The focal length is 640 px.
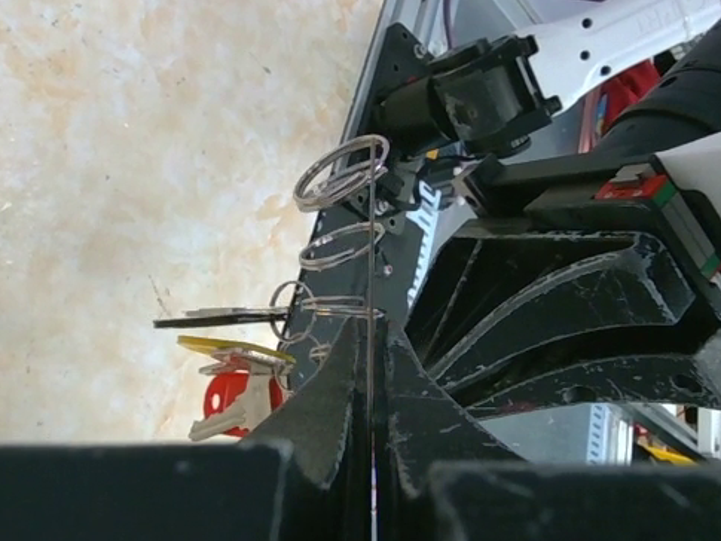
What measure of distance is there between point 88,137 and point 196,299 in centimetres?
11.9

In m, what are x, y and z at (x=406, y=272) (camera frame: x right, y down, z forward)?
(0.041, 0.002, 0.564)

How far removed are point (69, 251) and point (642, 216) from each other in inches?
12.39

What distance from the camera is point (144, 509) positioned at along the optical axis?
0.107 ft

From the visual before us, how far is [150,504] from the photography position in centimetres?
3.3

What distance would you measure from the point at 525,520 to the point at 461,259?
196mm

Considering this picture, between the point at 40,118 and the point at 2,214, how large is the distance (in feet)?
0.198

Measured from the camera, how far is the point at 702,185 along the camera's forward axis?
5.93 inches

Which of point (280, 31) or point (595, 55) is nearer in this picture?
point (595, 55)

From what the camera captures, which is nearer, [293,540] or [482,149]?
[293,540]

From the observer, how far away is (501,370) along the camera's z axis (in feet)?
0.649

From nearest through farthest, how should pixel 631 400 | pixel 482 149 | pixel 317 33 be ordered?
pixel 631 400
pixel 482 149
pixel 317 33

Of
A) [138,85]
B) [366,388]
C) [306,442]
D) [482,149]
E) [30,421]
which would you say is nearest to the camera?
[306,442]

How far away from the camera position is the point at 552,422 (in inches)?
28.07

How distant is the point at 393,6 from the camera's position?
23.64 inches

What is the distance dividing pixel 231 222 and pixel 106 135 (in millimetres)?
99

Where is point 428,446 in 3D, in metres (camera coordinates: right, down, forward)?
(0.008, 0.021, 0.077)

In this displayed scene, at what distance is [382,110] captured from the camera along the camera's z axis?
1.784 feet

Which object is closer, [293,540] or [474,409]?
[293,540]

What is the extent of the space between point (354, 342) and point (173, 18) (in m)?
0.380

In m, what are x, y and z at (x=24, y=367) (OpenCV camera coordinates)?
(-0.177, 0.051, 0.342)

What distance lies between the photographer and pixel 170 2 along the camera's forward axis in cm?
42.8

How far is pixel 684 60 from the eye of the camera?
219 millimetres
